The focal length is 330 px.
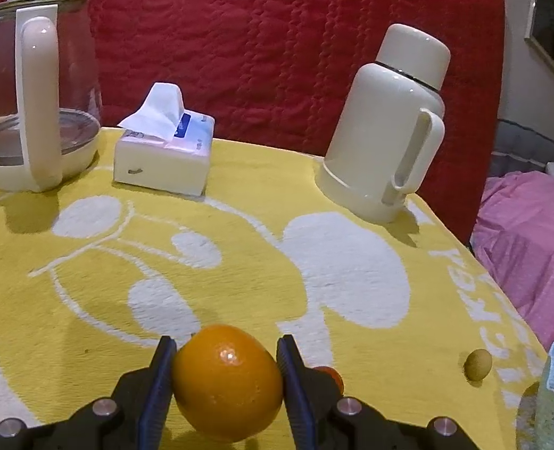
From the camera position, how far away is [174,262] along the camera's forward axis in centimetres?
22.3

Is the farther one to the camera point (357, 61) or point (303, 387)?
point (357, 61)

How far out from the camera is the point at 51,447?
0.168 ft

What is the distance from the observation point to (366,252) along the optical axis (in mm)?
325

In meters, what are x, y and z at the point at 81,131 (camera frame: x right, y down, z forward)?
(-0.186, -0.098, 0.271)

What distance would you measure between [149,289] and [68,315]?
0.188 ft

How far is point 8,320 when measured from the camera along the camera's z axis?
5.49 inches

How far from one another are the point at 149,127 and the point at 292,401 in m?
0.289

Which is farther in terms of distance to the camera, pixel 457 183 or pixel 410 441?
pixel 457 183

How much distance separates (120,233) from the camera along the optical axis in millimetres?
233

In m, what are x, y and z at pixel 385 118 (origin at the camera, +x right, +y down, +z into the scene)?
(0.125, -0.122, 0.347)

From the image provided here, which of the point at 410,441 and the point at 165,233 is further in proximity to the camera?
the point at 165,233

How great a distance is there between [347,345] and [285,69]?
2.497 feet

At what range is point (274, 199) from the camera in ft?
1.177

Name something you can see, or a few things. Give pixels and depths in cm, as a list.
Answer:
- small fruit (477, 364): 22.1 cm

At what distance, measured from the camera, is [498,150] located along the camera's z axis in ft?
4.249

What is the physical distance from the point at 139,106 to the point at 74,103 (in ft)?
1.692

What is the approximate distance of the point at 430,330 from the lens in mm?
262
